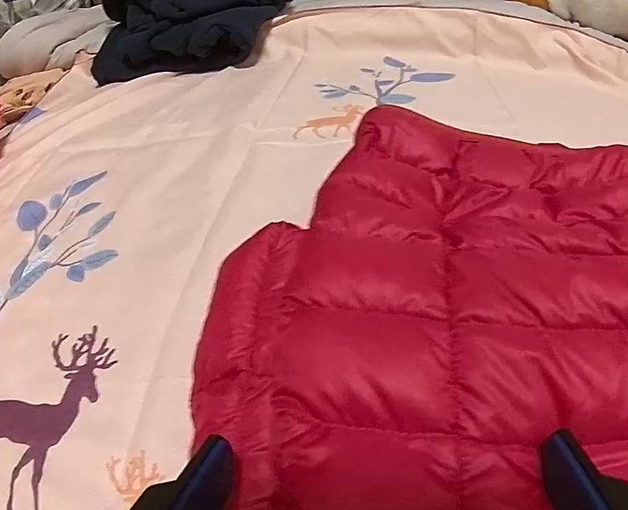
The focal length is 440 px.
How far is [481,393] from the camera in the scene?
4.07 inches

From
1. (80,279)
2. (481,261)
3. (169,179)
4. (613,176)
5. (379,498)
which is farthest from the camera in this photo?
(169,179)

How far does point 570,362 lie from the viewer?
0.333ft

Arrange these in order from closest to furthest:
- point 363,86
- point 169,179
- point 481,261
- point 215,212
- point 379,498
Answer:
point 379,498 → point 481,261 → point 215,212 → point 169,179 → point 363,86

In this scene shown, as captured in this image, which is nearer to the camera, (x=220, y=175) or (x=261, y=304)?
(x=261, y=304)

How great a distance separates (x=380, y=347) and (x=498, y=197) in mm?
97

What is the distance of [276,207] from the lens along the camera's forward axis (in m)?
0.301

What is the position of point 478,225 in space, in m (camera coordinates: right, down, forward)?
(0.059, -0.012, 0.154)

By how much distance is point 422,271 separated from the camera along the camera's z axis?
13.6 centimetres

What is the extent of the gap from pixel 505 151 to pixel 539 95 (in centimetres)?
34.4

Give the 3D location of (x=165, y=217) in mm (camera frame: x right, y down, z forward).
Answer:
(-107, -29, 307)

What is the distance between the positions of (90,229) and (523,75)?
1.782 ft

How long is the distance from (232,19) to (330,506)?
595mm

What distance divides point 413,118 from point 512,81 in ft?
1.233

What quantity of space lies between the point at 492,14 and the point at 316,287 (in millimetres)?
596

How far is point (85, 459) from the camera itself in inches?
6.55

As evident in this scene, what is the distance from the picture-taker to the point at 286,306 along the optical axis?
5.35 inches

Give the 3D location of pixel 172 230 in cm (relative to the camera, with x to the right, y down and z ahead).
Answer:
(-9.7, -1.8, 29.3)

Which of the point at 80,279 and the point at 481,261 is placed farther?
the point at 80,279

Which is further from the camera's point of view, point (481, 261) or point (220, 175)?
point (220, 175)

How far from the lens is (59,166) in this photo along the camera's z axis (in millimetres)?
405

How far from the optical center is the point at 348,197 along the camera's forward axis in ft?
0.566

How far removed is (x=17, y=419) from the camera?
0.603 feet
